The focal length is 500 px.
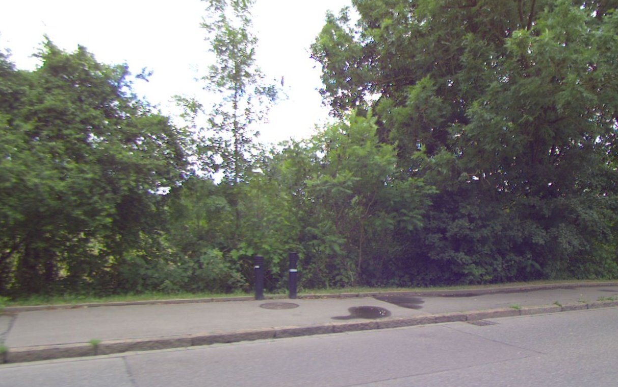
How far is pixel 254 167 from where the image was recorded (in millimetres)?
13354

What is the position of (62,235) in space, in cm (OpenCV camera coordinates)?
(-466, 79, 1012)

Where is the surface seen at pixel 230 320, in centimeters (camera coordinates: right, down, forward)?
(-114, 181, 745)

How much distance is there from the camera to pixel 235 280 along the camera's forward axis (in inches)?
476

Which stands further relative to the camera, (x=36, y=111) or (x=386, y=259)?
(x=386, y=259)

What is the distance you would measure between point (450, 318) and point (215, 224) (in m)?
5.77

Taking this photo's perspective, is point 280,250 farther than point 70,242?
Yes

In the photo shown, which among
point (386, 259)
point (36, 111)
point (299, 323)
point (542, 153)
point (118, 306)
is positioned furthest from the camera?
point (542, 153)

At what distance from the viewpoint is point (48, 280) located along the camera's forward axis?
9797mm

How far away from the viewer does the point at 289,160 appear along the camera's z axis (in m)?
12.8

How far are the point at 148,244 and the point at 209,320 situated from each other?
3.87 metres

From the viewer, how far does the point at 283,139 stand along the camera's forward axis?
1240cm

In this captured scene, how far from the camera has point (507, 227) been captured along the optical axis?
13.8 m

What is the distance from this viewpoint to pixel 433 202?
45.5 ft

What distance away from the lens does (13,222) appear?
8823mm

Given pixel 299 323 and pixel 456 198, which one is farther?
pixel 456 198

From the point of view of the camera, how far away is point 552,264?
591 inches

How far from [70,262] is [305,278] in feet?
16.9

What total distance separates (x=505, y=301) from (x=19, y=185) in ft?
29.5

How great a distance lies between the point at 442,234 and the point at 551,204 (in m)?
3.95

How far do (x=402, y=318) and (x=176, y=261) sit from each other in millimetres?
5038

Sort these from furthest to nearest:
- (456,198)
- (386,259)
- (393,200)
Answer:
1. (386,259)
2. (456,198)
3. (393,200)

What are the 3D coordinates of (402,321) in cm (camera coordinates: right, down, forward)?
(157, 206, 817)
